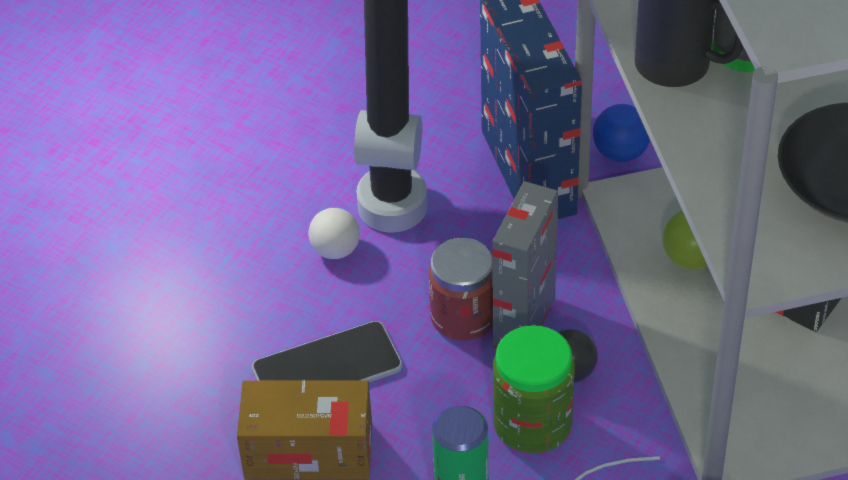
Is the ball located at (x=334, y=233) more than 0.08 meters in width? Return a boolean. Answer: false
